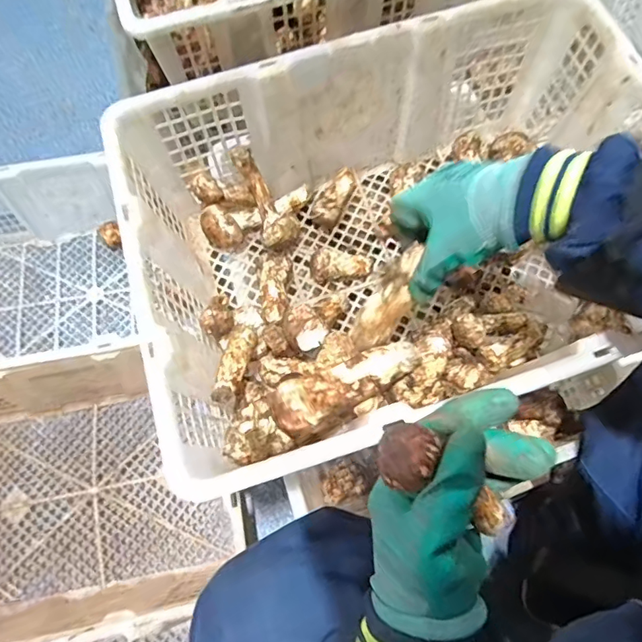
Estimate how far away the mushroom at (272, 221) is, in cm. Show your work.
Endpoints: (243, 146), (282, 250)
Physical span: about 12.0 cm
Span in the image = sqrt((282 - 243)^2 + (250 - 146)^2) = 111 px
Focal length: about 500 px
Depth = focal length * physical span / span in the image = 500 * 12.0 / 111 = 54.1 cm
